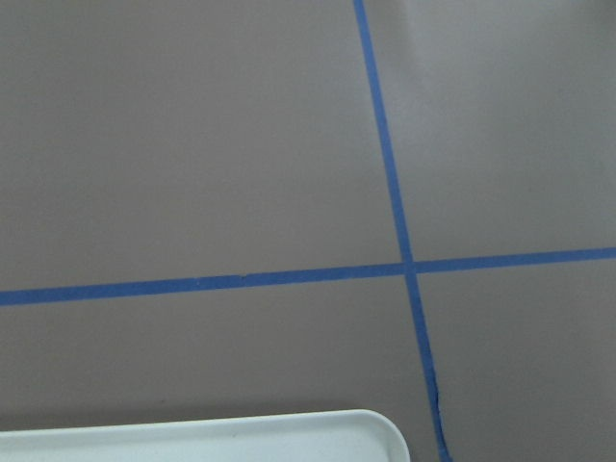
Prompt: Compute the depth of pixel <272, 93> in camera coordinates. I need it in cm. Number only.
Response: 38.6

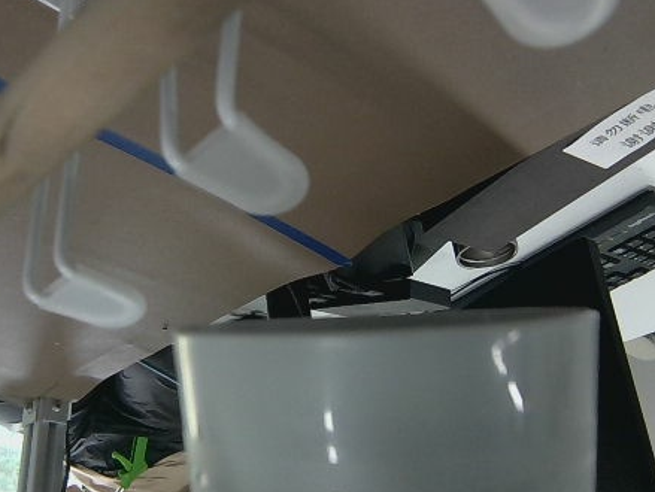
Prompt: Compute the depth of pixel <142, 20> in camera coordinates. I need it in cm. Number only.
Response: 8.3

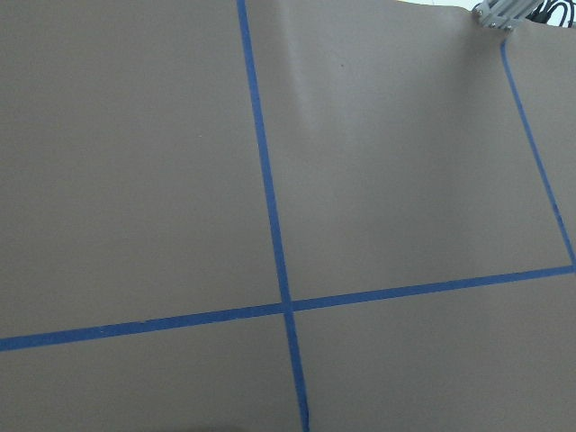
Prompt: Compute the depth of pixel <244, 285> in camera coordinates. I need it in cm. Number only.
Response: 40.2

